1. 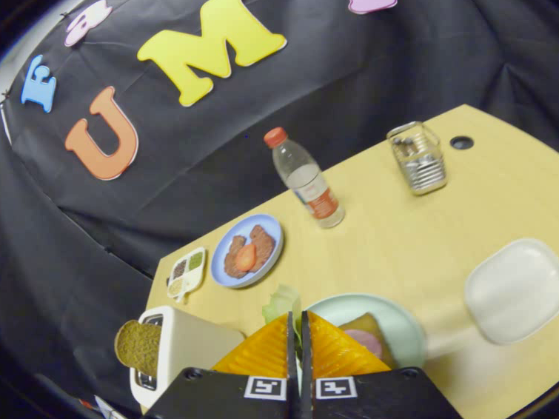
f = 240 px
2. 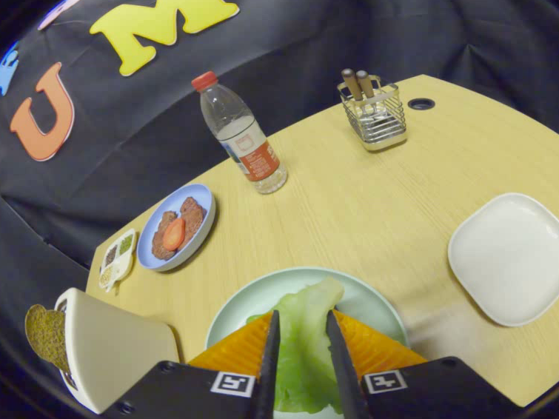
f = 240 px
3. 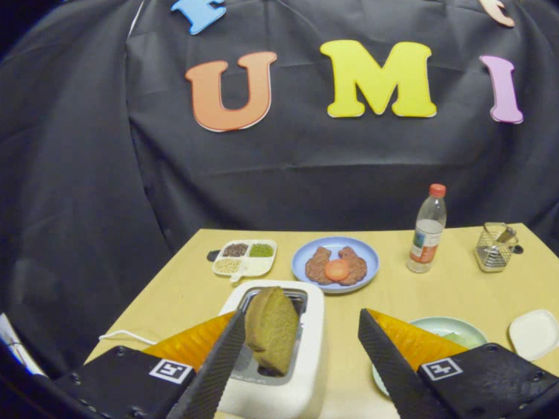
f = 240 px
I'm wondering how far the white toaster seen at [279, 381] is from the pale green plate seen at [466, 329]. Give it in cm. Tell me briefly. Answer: It comes to 34.5 centimetres.
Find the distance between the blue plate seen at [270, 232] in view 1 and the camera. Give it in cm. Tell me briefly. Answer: It's roughly 54.4 centimetres from the lens.
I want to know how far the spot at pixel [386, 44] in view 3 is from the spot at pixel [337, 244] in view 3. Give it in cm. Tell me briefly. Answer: roughly 75.5 centimetres
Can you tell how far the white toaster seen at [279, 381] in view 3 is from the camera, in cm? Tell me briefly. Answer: 14.8 centimetres from the camera.
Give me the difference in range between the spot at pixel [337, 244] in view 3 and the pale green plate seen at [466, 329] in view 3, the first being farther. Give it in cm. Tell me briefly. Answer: Approximately 36.5 centimetres.
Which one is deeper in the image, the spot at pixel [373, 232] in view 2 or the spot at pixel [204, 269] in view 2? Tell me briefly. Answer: The spot at pixel [204, 269] in view 2 is deeper.
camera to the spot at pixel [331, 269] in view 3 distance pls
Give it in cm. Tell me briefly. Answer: Close to 51.4 centimetres.
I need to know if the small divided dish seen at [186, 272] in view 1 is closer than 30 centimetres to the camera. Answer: no
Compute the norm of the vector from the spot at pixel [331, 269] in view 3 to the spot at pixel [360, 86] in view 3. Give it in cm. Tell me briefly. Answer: The distance is about 62.9 centimetres.
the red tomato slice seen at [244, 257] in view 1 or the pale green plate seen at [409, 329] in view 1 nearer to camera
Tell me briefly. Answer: The nearer one is the pale green plate.
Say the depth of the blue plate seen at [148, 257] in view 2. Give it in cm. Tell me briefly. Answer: That's 41.2 centimetres.
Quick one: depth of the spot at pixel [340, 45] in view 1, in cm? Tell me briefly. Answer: Roughly 48.2 centimetres.
